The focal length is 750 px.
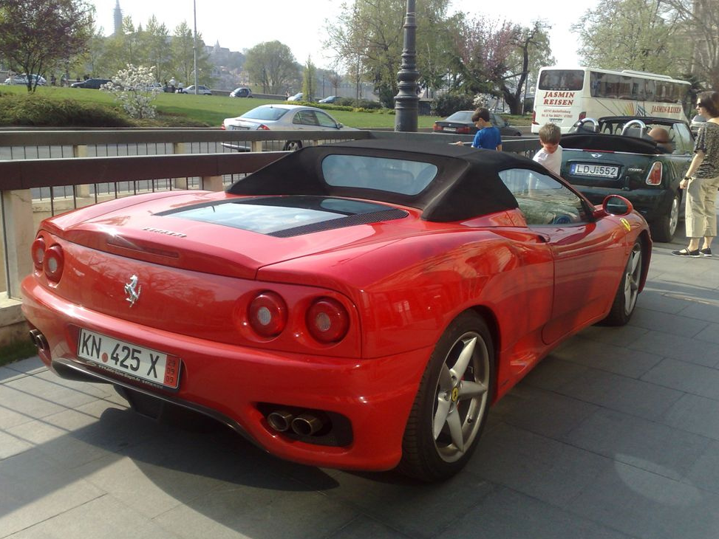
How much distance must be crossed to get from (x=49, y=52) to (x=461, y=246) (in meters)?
37.0

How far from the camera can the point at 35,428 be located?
3.68 meters

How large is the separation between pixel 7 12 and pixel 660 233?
32880mm

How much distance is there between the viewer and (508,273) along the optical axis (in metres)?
3.45

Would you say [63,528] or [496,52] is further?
[496,52]

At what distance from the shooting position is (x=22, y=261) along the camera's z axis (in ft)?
16.1

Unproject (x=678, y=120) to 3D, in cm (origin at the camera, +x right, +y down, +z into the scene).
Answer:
(470, -219, 1104)

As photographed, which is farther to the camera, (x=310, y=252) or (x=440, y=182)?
(x=440, y=182)

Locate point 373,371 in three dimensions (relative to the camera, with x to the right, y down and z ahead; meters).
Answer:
(0.05, 0.36, 2.63)

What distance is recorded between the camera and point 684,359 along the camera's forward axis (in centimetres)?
511

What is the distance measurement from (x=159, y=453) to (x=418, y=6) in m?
62.3

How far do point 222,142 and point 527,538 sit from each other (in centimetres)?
1291

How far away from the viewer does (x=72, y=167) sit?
204 inches

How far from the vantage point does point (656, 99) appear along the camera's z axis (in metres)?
34.6

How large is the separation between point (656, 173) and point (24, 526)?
337 inches

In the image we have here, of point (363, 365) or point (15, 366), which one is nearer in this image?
point (363, 365)

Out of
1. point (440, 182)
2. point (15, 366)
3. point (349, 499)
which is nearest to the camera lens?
point (349, 499)

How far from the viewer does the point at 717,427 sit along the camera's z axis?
398cm

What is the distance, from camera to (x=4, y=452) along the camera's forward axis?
11.2ft

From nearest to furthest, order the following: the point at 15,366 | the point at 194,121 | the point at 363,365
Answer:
the point at 363,365, the point at 15,366, the point at 194,121

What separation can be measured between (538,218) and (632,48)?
184 feet

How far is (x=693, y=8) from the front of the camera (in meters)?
55.6

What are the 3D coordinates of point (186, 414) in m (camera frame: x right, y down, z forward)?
(-0.69, 0.58, 2.98)
